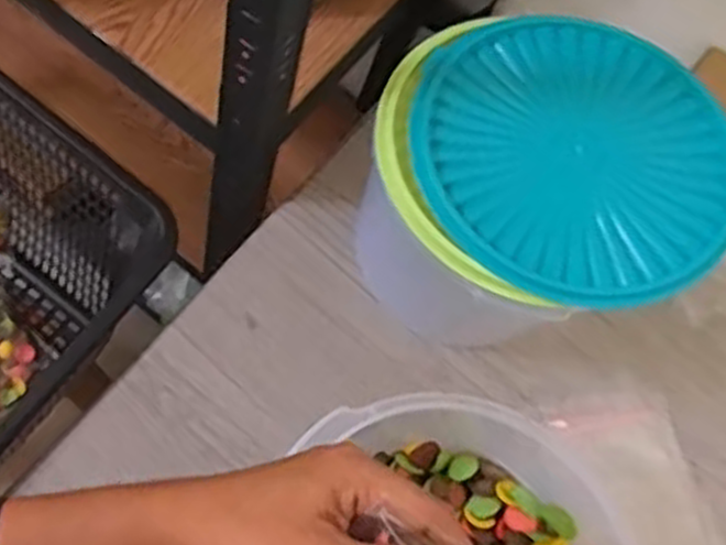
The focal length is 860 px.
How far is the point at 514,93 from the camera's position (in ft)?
1.965

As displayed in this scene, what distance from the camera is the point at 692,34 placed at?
74.8cm

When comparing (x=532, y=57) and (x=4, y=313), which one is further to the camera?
(x=4, y=313)

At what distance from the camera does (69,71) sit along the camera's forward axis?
108.5cm

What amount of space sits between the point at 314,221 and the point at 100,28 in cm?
24.5

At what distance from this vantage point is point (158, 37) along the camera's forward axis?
0.685 metres

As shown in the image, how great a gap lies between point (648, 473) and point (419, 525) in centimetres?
41.2

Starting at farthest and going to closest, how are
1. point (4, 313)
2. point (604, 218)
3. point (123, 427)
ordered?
1. point (4, 313)
2. point (123, 427)
3. point (604, 218)

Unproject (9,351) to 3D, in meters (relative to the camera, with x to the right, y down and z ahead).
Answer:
(-0.380, 0.088, 0.901)

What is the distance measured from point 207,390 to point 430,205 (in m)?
0.249

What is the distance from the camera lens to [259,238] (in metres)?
0.745

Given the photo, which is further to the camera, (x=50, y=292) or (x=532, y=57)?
(x=50, y=292)

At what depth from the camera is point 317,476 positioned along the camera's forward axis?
0.376 metres

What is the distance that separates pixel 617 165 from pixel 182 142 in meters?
0.622

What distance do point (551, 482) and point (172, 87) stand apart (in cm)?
39.9

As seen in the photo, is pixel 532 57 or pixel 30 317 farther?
pixel 30 317

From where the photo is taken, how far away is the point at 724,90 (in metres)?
0.729

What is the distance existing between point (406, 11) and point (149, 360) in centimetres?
40.1

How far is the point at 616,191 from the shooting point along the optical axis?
587 mm

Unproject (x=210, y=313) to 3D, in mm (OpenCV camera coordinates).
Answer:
(-126, 34, 713)

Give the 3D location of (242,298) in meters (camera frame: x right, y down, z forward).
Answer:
(-0.101, 0.022, 0.723)

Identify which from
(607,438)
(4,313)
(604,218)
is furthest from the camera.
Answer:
(4,313)

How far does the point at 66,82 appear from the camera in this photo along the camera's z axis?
1.085 meters
